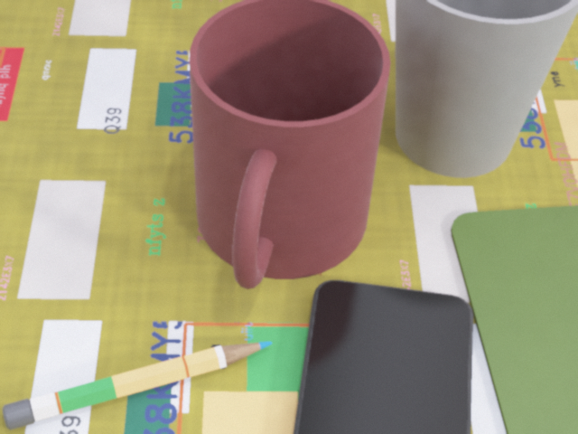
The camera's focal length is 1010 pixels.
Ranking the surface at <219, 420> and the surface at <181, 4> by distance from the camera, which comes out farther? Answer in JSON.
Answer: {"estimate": "surface at <181, 4>"}
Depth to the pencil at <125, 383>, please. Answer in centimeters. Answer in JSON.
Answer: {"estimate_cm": 42.0}
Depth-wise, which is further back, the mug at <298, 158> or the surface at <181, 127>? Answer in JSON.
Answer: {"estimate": "surface at <181, 127>"}
